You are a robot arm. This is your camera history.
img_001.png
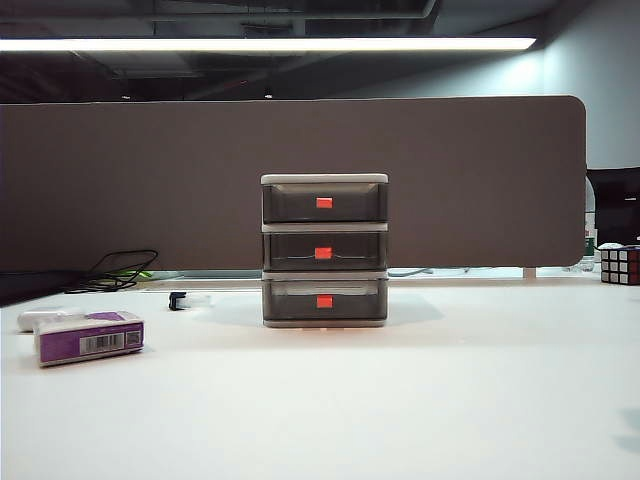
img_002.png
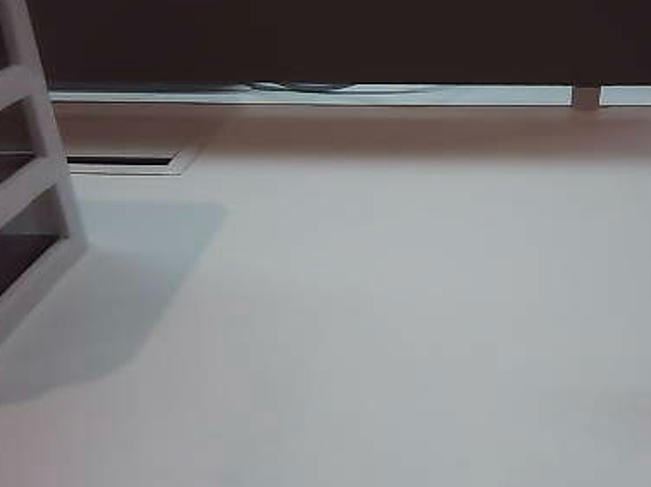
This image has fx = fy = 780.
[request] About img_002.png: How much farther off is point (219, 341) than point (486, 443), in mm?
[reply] 79 mm
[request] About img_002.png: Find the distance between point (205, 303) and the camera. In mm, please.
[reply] 433 mm
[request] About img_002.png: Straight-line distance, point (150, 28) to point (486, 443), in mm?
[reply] 475 mm
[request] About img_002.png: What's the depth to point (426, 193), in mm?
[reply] 542 mm
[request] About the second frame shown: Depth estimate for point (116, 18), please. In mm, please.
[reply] 665 mm
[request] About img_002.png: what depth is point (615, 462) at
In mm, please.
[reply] 306 mm
